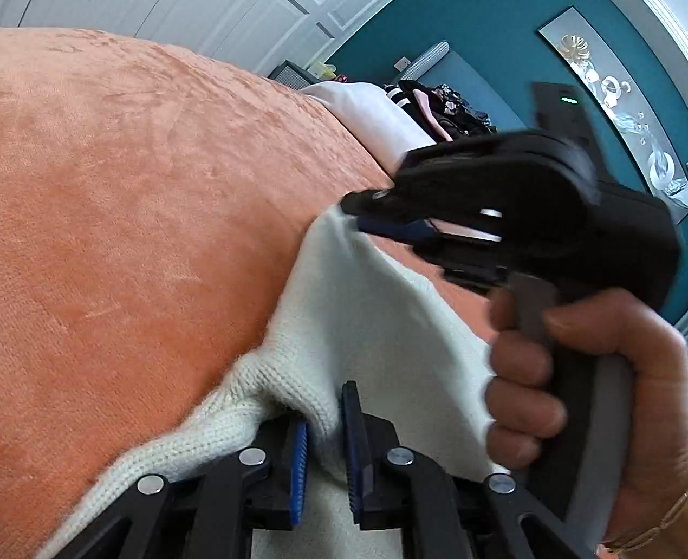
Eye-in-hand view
Point (124,193) is more remote from the camera than point (333,408) by 0.02 m.
The camera's distance to point (185,414) comes out to 0.09 m.
From the lens, point (421,182) is about 0.12 m away.
Point (293,345) sits deeper in the scene than point (238,461), by 0.04 m.
The picture puts point (335,395) at a depth of 0.11 m.
Measured in 3D, the distance from point (333,408) to point (185,414) is 0.05 m.
